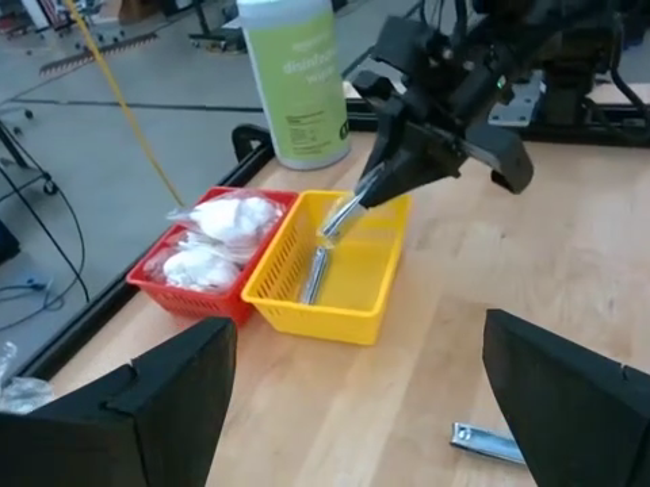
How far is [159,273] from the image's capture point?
15.07 inches

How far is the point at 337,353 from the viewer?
0.36 m

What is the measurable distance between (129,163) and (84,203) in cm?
45.8

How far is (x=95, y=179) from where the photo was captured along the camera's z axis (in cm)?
271.2

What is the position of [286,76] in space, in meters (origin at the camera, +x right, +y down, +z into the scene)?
(-0.045, -0.196, 0.514)

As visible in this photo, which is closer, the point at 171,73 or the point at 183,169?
the point at 183,169

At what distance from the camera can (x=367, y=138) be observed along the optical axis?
2.091 ft

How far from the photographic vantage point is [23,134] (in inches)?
140.79

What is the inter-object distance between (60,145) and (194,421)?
150.98 inches

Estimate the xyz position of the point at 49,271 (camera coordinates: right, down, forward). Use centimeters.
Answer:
(-129.4, 13.0, 202.1)

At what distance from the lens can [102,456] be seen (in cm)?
5.1

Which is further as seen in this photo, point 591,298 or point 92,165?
point 92,165

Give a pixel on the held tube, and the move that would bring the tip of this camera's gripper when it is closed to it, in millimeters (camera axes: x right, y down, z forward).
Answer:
(343, 218), offset (7, -41, 257)

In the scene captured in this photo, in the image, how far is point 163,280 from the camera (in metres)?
0.38

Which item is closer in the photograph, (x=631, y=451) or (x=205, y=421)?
(x=631, y=451)

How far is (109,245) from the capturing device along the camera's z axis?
211.1 cm

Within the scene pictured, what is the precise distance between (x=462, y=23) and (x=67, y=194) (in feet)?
9.35

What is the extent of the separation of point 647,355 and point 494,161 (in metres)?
0.18
